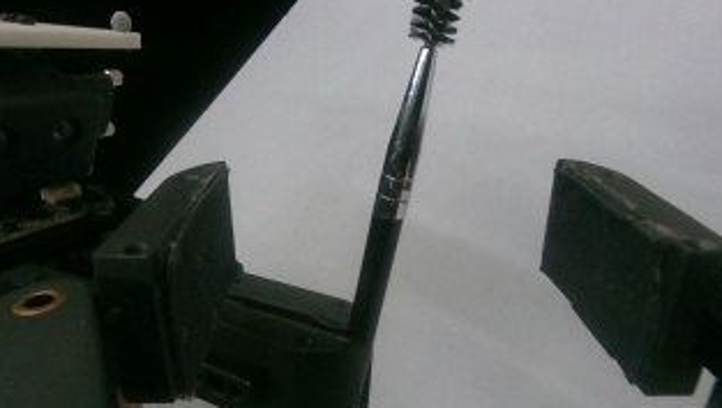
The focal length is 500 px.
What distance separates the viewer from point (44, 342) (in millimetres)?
62

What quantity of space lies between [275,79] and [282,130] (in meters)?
0.076

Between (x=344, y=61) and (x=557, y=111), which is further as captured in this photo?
(x=344, y=61)

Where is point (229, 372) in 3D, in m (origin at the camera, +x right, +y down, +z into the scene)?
(-0.028, 0.036, 0.107)

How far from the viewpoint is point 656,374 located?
73mm

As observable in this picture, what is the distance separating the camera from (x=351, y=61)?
37.4 centimetres

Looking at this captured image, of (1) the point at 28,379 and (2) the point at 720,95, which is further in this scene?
(2) the point at 720,95

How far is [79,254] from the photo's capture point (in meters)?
0.141

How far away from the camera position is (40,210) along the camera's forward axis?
5.70 inches

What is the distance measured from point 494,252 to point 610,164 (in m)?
0.060

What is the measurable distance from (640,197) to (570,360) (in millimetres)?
110

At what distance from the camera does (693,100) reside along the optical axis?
0.673ft

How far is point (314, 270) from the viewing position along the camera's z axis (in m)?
0.269

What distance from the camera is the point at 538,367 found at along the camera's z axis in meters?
0.178

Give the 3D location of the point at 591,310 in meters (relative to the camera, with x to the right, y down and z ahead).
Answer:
(0.040, 0.019, 0.088)

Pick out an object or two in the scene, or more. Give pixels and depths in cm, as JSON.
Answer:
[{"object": "thin black brush", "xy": [390, 180], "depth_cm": 9.1}]

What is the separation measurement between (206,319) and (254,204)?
9.96 inches
